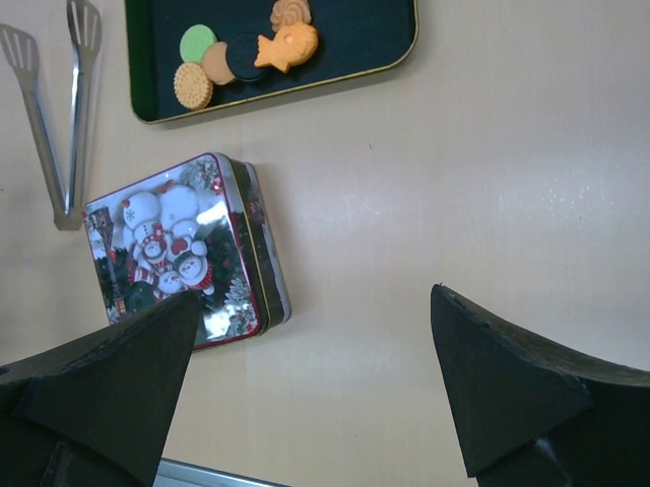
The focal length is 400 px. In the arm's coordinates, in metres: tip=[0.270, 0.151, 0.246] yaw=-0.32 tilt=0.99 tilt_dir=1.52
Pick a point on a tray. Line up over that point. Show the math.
Tray: at (367, 36)
Spot straight below the gripper: (415, 282)
Error right in the picture: about -0.036 m
Error up in the picture: about 0.228 m
Picture right, in the arm's axes = (cos(yaw), sin(yaw)) = (cos(-0.32), sin(-0.32)) = (0.949, -0.315)
Picture up, in the arm's axes = (-sin(yaw), cos(yaw)) = (0.315, 0.949)
Move = error right * picture right + error up * picture up = -0.036 * (0.949, -0.315) + 0.228 * (0.315, 0.949) = (0.038, 0.228) m
New position = tip + move = (0.270, 0.151) + (0.038, 0.228) = (0.308, 0.379) m
Distance to move = sqrt(0.038^2 + 0.228^2) = 0.231 m
Lined up to begin with (within 0.02 m)? 0.231 >= 0.02, so no
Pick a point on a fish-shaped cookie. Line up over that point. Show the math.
Fish-shaped cookie: at (295, 45)
Spot straight below the gripper: (415, 282)
Error right in the picture: about -0.100 m
Error up in the picture: about 0.223 m
Picture right, in the arm's axes = (cos(yaw), sin(yaw)) = (cos(-0.32), sin(-0.32)) = (0.949, -0.315)
Picture up, in the arm's axes = (-sin(yaw), cos(yaw)) = (0.315, 0.949)
Move = error right * picture right + error up * picture up = -0.100 * (0.949, -0.315) + 0.223 * (0.315, 0.949) = (-0.025, 0.243) m
New position = tip + move = (0.270, 0.151) + (-0.025, 0.243) = (0.245, 0.394) m
Distance to move = sqrt((-0.025)^2 + 0.243^2) = 0.244 m
Lined up to begin with (within 0.02 m)? 0.244 >= 0.02, so no
